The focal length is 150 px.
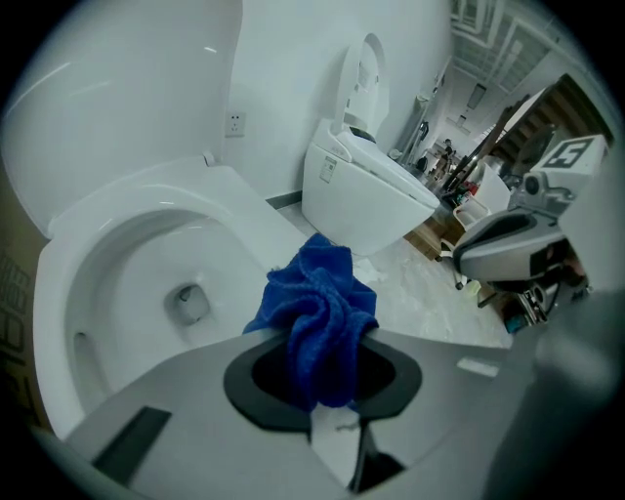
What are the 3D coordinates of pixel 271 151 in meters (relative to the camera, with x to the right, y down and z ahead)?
(-0.185, -0.424, 0.562)

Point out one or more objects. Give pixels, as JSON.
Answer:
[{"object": "bunched blue cloth", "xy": [317, 313]}]

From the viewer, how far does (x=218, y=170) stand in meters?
0.20

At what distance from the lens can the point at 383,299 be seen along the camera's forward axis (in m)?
0.66

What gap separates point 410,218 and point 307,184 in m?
0.52

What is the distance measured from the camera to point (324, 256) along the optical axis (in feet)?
0.37

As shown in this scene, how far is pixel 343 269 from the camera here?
0.11m

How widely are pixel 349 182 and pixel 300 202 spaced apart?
46.6 cm

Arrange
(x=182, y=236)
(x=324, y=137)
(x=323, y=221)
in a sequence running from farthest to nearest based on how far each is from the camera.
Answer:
(x=323, y=221) > (x=324, y=137) > (x=182, y=236)

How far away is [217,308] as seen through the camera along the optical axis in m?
0.26

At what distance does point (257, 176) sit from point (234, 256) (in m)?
0.52

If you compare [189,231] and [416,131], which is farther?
[416,131]

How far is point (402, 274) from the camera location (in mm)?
809

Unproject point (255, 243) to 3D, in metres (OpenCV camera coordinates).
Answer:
(-0.064, -0.006, 0.153)

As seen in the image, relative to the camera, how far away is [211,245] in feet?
0.77

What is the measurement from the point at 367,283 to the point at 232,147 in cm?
81.3

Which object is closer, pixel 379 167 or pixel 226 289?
pixel 226 289

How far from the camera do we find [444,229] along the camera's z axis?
3.673 ft
